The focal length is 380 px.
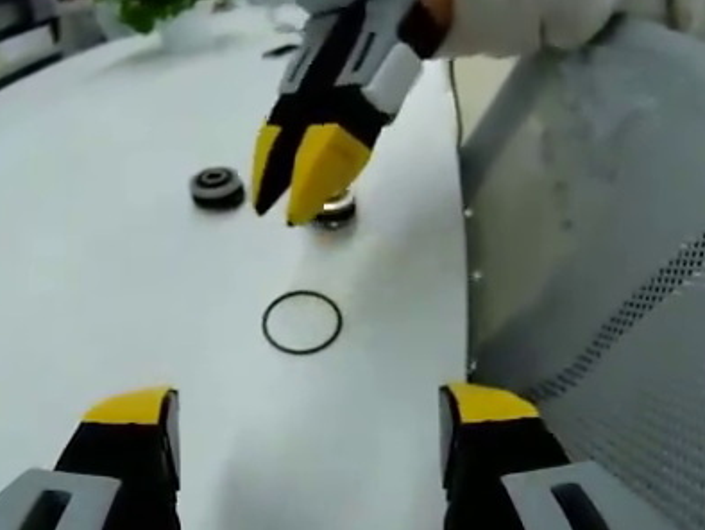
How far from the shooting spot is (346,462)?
0.499 ft

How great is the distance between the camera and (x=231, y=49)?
735mm

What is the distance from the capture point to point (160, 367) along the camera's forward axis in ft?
0.576

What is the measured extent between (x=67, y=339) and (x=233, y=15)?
1.612 metres

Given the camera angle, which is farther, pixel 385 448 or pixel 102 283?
pixel 102 283

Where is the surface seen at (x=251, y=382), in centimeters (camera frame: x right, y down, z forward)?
(-4.8, 5.9, 17.7)

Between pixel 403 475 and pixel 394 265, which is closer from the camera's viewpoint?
pixel 403 475

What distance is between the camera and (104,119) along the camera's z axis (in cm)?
42.0

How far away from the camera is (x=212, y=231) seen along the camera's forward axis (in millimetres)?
259

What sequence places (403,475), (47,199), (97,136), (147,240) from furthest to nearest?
(97,136), (47,199), (147,240), (403,475)

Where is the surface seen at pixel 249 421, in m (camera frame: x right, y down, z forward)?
(-0.045, 0.074, 0.162)

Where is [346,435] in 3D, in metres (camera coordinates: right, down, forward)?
(-0.001, 0.078, 0.162)

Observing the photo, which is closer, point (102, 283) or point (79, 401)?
point (79, 401)

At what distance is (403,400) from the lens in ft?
0.581

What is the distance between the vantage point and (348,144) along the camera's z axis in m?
0.165

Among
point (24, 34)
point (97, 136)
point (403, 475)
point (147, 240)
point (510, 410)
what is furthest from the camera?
point (24, 34)

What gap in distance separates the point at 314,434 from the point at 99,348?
0.417ft

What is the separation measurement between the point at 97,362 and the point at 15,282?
116mm

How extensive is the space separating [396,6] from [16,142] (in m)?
0.560

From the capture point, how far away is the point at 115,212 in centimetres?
26.7

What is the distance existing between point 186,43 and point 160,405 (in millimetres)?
903

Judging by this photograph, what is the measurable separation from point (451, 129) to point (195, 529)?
1.434ft

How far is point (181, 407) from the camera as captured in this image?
0.162 metres
